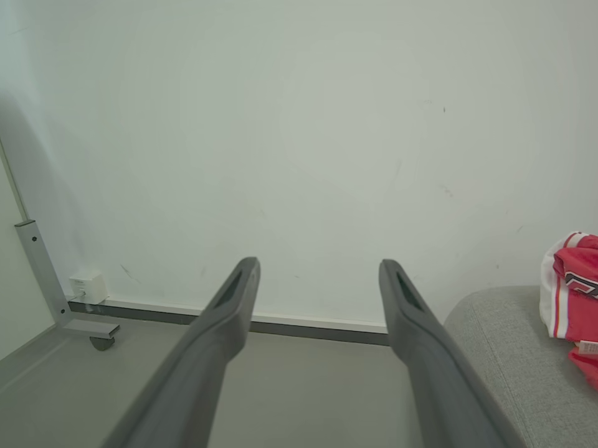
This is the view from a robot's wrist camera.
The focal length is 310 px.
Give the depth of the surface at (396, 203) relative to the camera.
68.0 cm

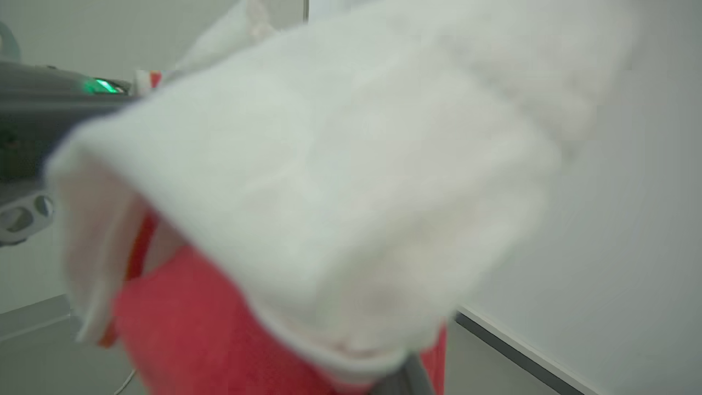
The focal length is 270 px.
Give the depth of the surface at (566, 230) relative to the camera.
53.7 cm

